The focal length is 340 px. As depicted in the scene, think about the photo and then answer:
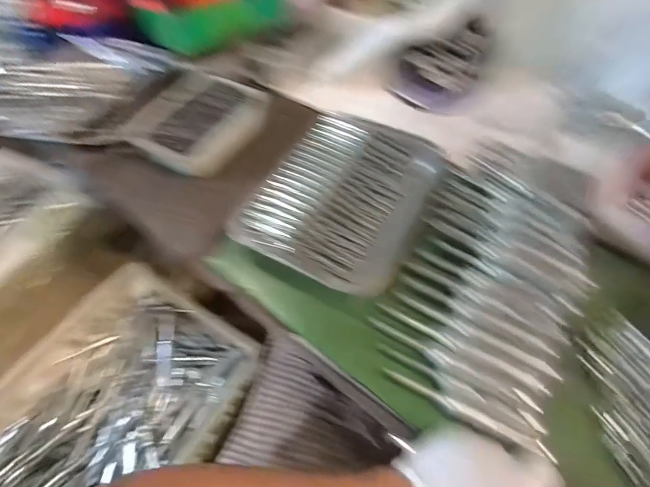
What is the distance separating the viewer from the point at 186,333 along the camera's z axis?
694 mm

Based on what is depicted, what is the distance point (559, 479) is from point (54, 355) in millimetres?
803

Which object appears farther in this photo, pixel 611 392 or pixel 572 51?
pixel 572 51

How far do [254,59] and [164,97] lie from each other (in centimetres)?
17.2

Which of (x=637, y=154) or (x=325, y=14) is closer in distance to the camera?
(x=637, y=154)

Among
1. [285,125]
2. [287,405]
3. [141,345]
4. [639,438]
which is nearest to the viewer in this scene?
[639,438]

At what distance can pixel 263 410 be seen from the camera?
0.467 metres

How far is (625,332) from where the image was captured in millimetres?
347

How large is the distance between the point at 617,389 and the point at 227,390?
1.900 ft

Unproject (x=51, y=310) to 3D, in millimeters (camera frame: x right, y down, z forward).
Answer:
(-773, 189, 959)

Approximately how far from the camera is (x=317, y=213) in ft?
1.387

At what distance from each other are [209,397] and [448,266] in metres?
0.521

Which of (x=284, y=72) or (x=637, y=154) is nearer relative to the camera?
(x=637, y=154)

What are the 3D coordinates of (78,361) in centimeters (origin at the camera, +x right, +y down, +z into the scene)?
(-49.3, 23.6, 67.8)

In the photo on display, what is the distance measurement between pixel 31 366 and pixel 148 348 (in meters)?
0.196

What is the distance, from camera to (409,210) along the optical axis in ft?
1.358

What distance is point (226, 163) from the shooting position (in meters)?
0.507

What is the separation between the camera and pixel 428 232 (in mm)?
395

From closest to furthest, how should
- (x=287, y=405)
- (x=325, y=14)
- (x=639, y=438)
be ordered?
(x=639, y=438) < (x=287, y=405) < (x=325, y=14)

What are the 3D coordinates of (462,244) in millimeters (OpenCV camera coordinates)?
(154, 1, 380)

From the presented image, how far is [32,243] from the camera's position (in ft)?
2.876

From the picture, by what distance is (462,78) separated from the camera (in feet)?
1.937

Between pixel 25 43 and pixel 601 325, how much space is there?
3.141 feet
